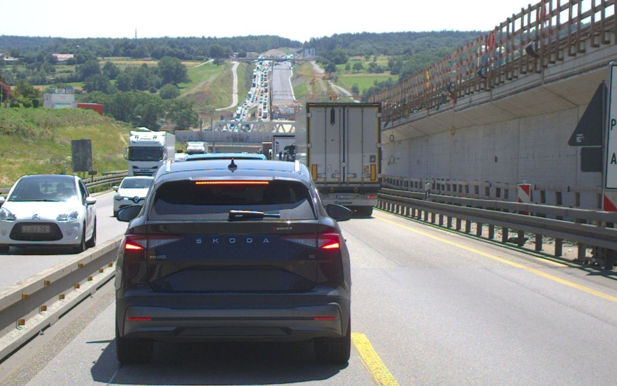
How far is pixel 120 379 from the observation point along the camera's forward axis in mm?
11144

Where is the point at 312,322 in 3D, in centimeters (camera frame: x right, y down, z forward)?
(3, 91, 1094)

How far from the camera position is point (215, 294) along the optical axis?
10979mm

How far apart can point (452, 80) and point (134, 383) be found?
57.8 metres

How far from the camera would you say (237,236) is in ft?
35.9

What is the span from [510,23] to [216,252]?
137ft

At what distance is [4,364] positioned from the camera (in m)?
11.7

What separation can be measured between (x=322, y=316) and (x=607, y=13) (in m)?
26.8

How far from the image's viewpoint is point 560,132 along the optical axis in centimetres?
4863

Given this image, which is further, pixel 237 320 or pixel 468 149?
pixel 468 149

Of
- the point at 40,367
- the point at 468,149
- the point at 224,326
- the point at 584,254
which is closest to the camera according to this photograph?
the point at 224,326

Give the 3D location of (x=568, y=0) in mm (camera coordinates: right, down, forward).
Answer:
(6797, -5002, 40677)

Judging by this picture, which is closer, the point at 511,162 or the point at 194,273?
the point at 194,273

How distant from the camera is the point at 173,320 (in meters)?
11.0

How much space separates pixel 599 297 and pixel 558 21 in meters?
25.2

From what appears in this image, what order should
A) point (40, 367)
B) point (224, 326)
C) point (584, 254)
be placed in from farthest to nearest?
point (584, 254)
point (40, 367)
point (224, 326)

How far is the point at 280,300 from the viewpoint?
11.0 metres

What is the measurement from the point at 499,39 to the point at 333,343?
4369cm

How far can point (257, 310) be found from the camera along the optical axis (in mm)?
10973

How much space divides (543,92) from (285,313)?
120 ft

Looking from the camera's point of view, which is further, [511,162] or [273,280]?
[511,162]

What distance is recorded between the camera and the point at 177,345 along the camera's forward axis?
11.3m

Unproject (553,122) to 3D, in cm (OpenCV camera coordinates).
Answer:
(786, -225, 4981)
